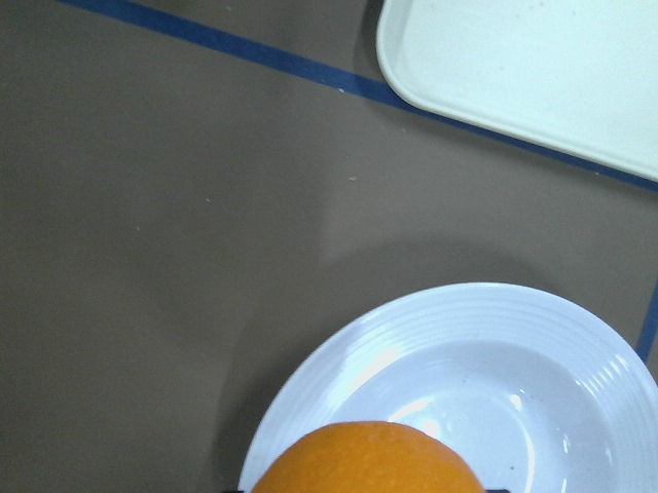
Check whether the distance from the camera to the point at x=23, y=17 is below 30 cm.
yep

